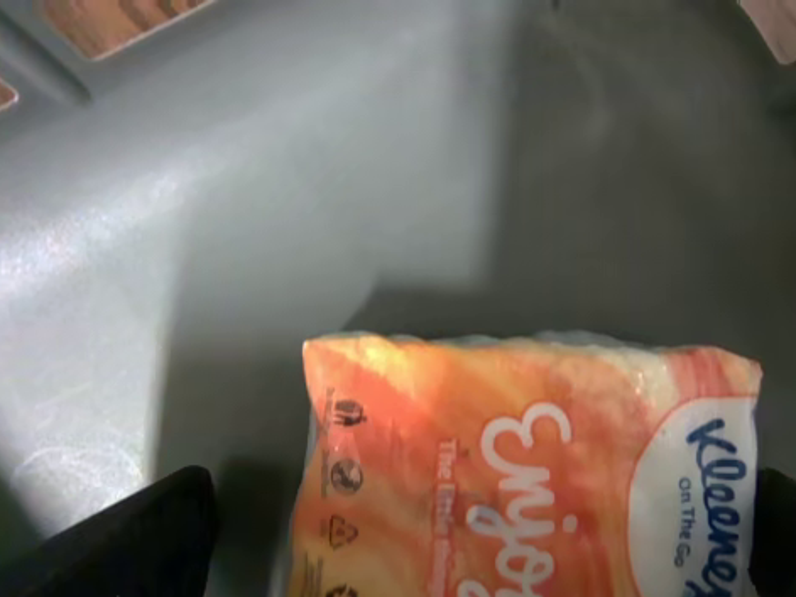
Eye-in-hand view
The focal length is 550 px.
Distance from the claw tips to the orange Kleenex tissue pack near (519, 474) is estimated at 2.1 cm.
